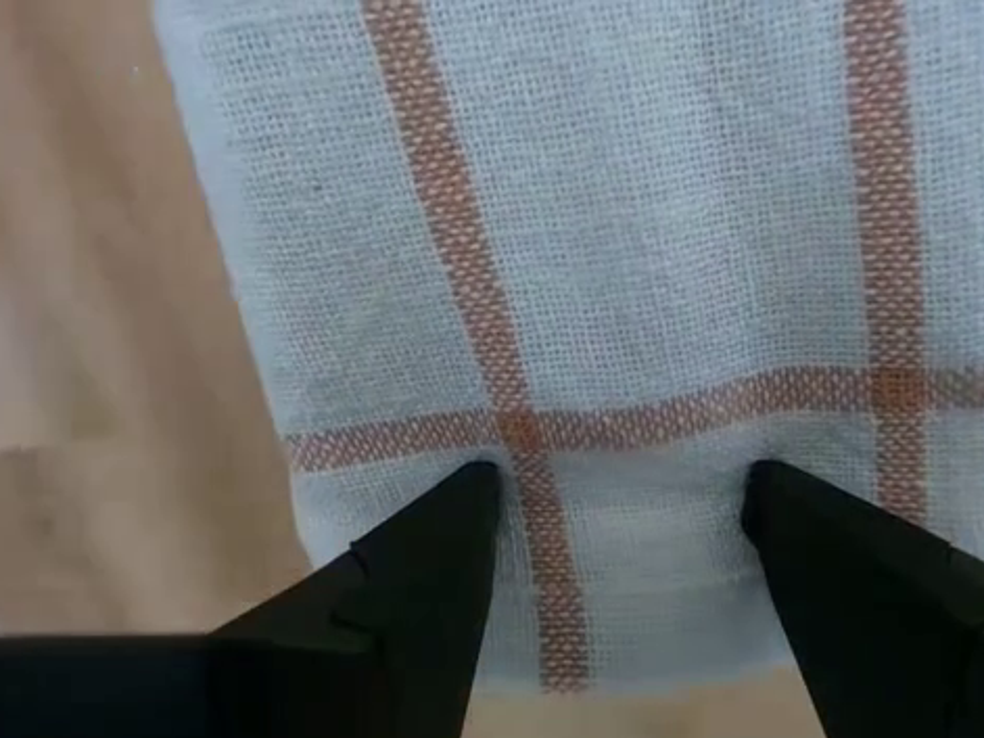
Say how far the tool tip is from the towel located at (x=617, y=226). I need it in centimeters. roughly 4.2 cm
